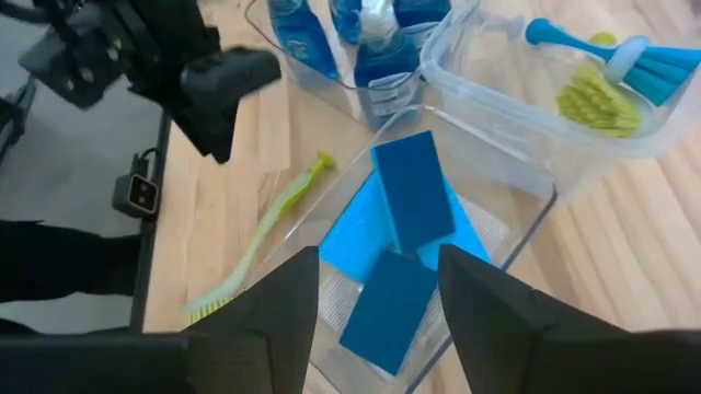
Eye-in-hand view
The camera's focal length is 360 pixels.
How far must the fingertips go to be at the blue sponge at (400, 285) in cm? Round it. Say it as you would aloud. twenty-five centimetres
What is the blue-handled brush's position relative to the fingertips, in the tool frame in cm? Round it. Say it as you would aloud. right nineteen centimetres, up six centimetres, forward fifteen centimetres
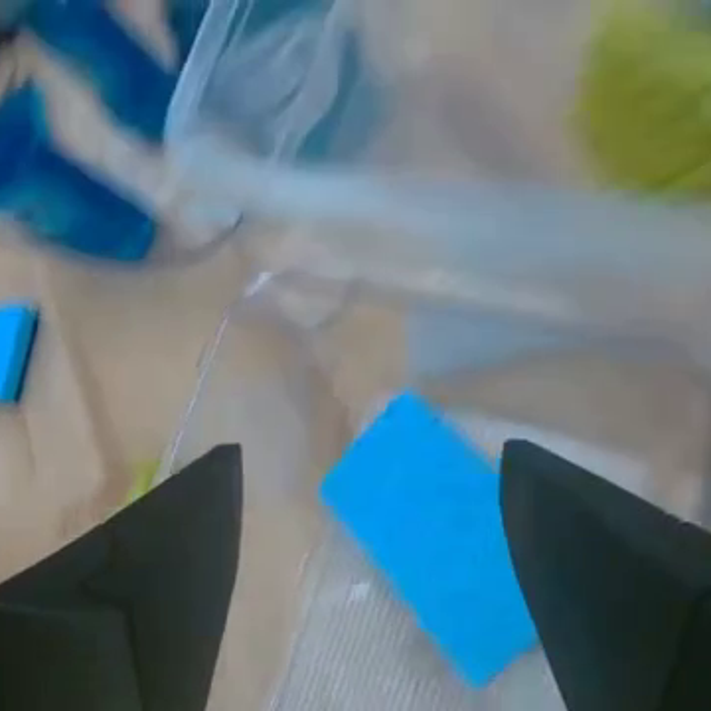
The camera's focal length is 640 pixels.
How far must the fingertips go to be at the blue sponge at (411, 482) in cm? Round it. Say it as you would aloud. sixteen centimetres
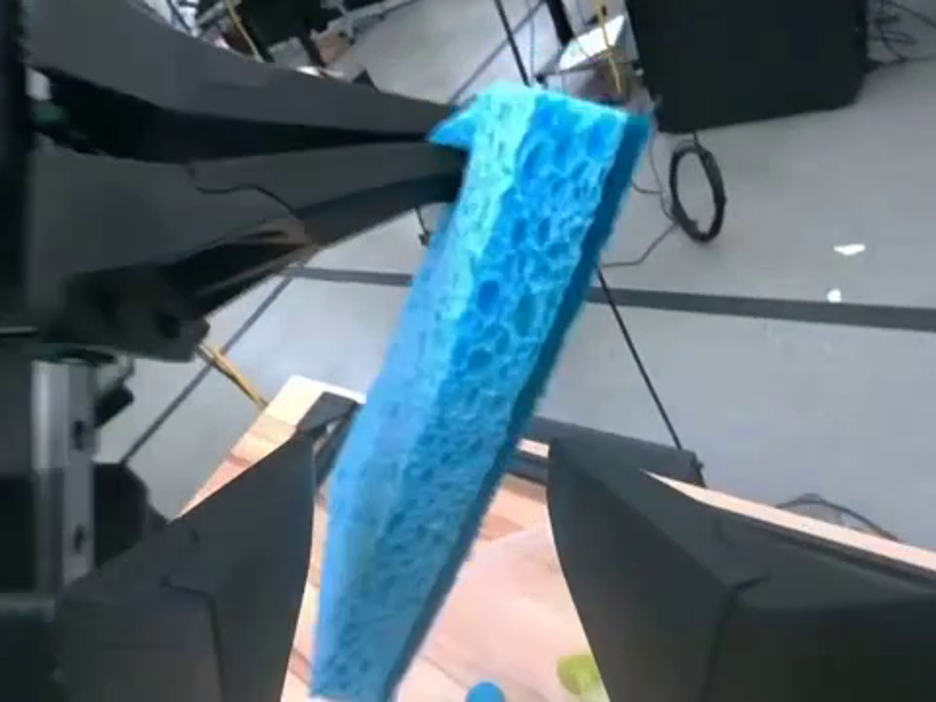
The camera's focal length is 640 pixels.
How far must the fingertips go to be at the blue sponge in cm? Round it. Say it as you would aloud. four centimetres
